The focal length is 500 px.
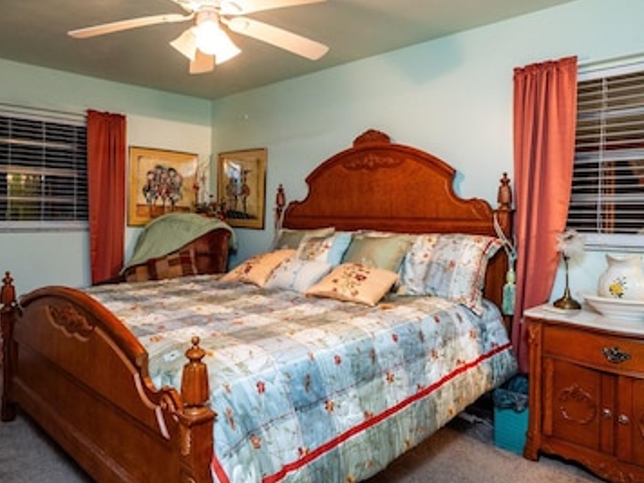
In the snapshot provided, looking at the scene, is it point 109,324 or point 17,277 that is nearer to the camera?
point 109,324

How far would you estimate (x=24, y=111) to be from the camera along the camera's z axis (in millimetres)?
4052

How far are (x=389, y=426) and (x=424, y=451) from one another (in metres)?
0.72

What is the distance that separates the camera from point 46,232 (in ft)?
13.9

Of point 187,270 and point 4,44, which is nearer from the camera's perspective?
point 4,44

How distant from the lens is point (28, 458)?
2.55m

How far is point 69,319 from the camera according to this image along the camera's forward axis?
2.21m

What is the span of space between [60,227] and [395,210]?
292cm

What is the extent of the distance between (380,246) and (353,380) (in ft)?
4.50

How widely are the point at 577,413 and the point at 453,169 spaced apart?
5.44 ft

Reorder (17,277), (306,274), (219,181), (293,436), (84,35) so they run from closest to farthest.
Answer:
(293,436)
(84,35)
(306,274)
(17,277)
(219,181)

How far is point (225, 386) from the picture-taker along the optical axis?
165 centimetres

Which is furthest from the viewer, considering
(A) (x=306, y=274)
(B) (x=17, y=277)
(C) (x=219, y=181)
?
(C) (x=219, y=181)

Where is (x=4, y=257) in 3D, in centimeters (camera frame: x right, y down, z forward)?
(-263, 13, 402)

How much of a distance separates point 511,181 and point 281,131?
7.21 feet

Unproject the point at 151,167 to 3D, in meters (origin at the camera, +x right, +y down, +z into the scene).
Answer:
(-1.69, -0.74, 4.85)

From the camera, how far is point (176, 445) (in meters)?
1.54

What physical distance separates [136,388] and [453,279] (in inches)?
76.8

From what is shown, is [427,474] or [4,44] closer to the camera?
[427,474]

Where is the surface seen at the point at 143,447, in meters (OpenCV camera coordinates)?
(-0.63, 0.73, 1.77)

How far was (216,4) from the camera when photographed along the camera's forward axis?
7.10 ft

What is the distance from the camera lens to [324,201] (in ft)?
13.6

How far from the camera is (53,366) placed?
241cm
